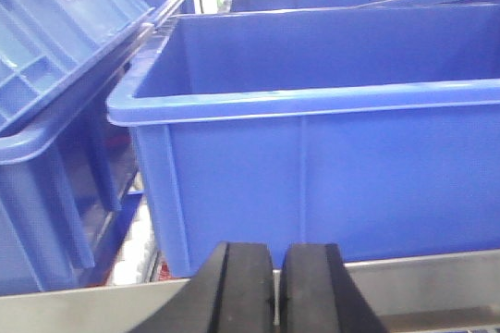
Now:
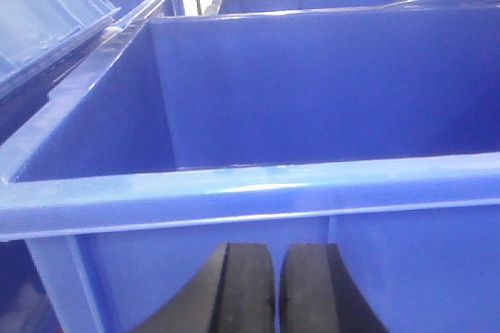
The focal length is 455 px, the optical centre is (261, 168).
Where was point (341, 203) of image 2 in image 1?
[308, 108]
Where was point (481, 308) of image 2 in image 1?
[395, 183]
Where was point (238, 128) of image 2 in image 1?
hidden
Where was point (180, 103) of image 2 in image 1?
[202, 80]
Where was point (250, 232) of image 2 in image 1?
[259, 127]
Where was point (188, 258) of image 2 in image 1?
[225, 144]
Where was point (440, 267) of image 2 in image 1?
[367, 154]
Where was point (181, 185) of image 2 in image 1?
[224, 98]
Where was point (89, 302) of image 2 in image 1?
[170, 169]
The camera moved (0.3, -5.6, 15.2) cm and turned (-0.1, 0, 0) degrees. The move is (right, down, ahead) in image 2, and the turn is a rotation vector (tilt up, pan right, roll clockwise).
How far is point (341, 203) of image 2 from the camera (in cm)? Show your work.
Same point in image 1: (308, 108)
Lens distortion: small
Without the rotation = (308, 108) rotated by (0.1, 0, 0) degrees = (308, 107)
Shift in y = 107 - 203 = -96 px
Pixels from centre = 107 - 168 = -61 px
Depth = (focal length * move down - pixels from centre * move ahead) / shift = (455 * (-5.6) - (-61) * 15.2) / (-96) = (-2548 - (-927.2)) / (-96) = -1620.8 / (-96) = 16.9 cm
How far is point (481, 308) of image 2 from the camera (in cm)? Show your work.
Same point in image 1: (395, 183)
Lens distortion: small
Without the rotation = (395, 183) rotated by (0.1, 0, 0) degrees = (395, 182)
Shift in y = 182 - 308 = -126 px
Pixels from centre = 182 - 168 = 14 px
Depth = (focal length * move down - pixels from centre * move ahead) / shift = (455 * (-5.6) - 14 * 15.2) / (-126) = (-2548 - 212.8) / (-126) = -2760.8 / (-126) = 21.9 cm
